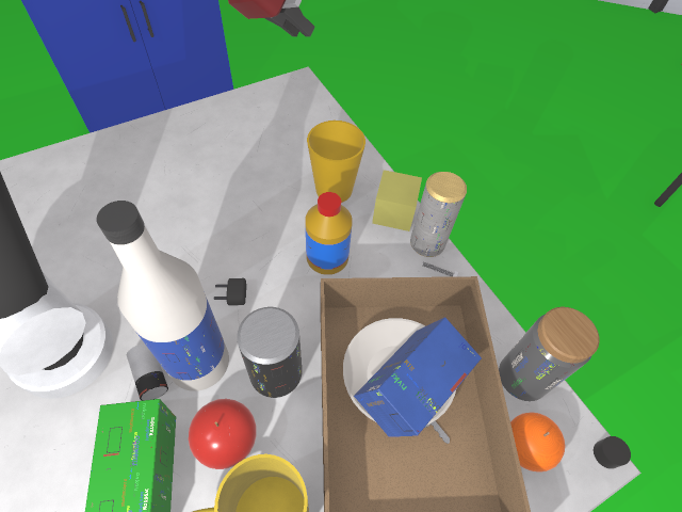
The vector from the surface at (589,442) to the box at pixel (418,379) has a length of 25 cm.
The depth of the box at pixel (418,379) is 50 cm.
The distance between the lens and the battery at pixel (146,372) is 57 cm.
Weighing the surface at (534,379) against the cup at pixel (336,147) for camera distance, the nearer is the surface at (534,379).
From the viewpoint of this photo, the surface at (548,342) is 49 cm away.
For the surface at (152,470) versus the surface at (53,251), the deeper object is the surface at (53,251).
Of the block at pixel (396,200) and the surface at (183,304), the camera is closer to the surface at (183,304).
